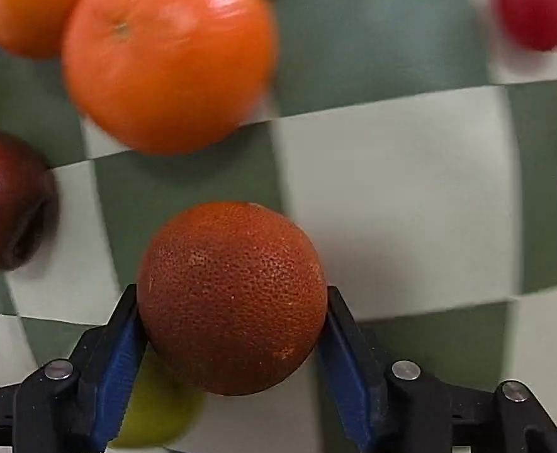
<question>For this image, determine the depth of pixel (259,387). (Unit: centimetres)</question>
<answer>9.4 centimetres</answer>
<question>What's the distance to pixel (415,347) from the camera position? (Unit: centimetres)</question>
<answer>14.1 centimetres</answer>
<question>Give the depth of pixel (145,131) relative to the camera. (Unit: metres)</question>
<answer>0.105 metres</answer>
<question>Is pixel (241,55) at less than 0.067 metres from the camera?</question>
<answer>nope</answer>
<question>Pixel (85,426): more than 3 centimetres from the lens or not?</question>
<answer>yep</answer>
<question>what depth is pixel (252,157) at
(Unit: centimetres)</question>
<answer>13.9 centimetres</answer>
